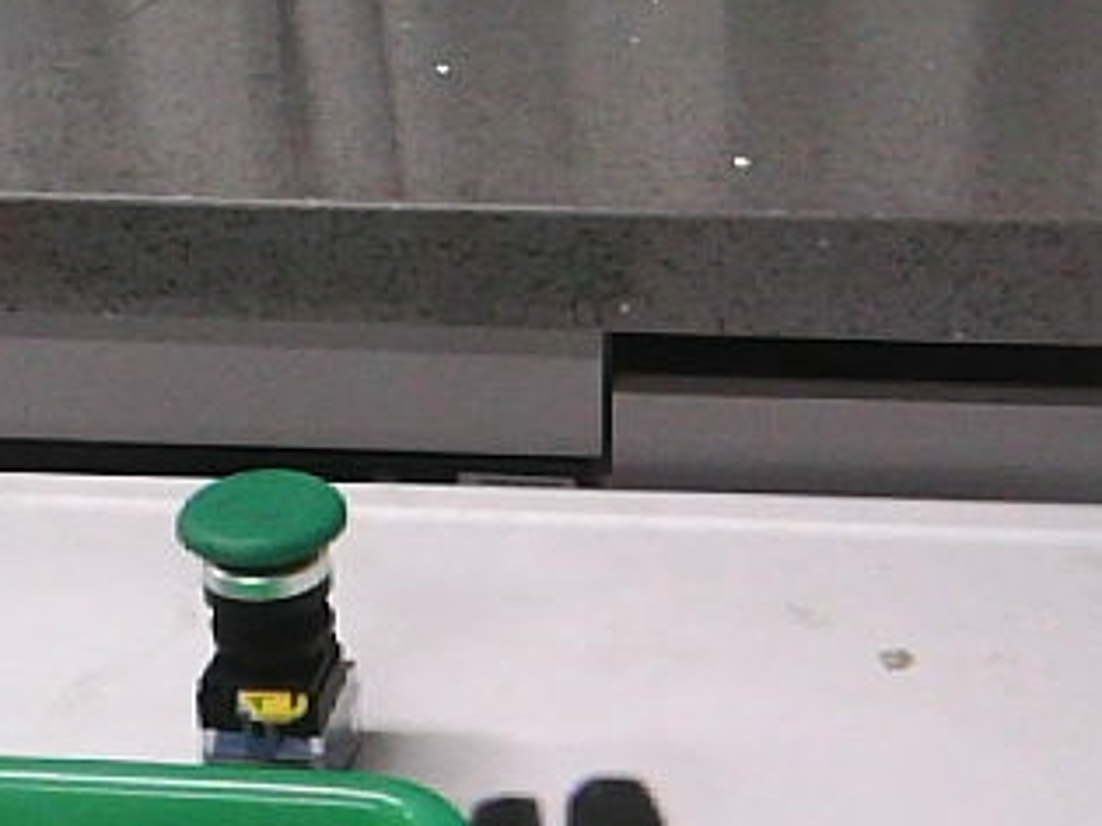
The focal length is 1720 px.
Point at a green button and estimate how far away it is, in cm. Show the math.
Location: (257, 523)
Endpoints: (180, 521), (344, 521)
Span in the image = 344 - 180 = 164 px
Real span ≈ 3.7 cm
Depth = focal length * real span / span in the image = 1720 * 3.7 / 164 = 38.8 cm
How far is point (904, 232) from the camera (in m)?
0.502
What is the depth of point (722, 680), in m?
0.464
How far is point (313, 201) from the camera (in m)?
0.523
